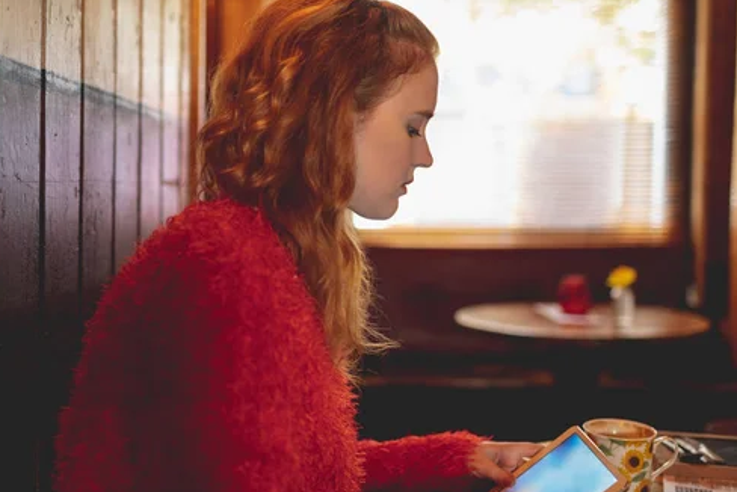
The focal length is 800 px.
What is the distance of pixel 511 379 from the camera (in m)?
4.02

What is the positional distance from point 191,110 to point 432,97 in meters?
1.24

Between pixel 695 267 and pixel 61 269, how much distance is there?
12.8ft

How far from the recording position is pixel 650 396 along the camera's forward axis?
3864 millimetres

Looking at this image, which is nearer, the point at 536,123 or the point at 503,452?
the point at 503,452

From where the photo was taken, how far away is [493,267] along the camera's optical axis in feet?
14.6

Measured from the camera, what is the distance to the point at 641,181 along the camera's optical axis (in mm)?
4537

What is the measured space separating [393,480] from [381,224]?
3.34 metres

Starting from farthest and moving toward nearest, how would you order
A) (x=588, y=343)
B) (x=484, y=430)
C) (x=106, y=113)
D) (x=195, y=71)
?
1. (x=484, y=430)
2. (x=588, y=343)
3. (x=195, y=71)
4. (x=106, y=113)

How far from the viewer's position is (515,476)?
115cm

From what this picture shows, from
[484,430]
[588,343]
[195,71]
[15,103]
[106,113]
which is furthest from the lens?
[484,430]

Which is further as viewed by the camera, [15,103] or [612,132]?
[612,132]

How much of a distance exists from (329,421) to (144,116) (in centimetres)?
108

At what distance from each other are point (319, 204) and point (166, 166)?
3.36 feet

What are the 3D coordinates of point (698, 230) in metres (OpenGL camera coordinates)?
(1.83, 0.09, -4.43)

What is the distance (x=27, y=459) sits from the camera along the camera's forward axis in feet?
4.16

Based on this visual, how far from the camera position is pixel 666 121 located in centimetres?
451

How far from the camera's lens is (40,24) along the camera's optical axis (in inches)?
50.0

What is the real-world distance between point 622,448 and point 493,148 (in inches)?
140

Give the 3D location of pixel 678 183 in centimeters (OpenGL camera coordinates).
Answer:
(175, 35, -451)

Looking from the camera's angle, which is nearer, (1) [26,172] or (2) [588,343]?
(1) [26,172]

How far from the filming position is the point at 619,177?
454 centimetres

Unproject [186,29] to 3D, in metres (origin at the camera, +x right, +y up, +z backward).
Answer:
(-0.50, 0.60, -2.19)
